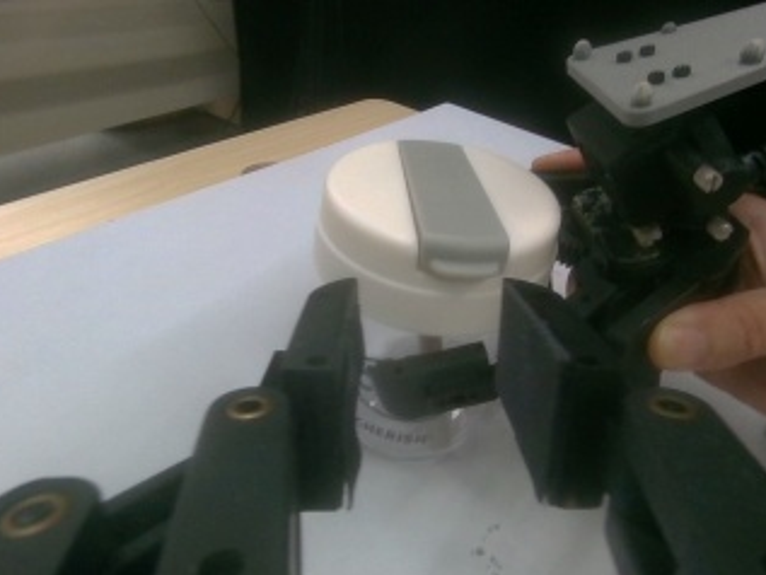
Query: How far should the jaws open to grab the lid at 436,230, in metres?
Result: Looks like 0.073 m.
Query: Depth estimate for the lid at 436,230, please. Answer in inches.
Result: It's roughly 5.8 in from the lens.
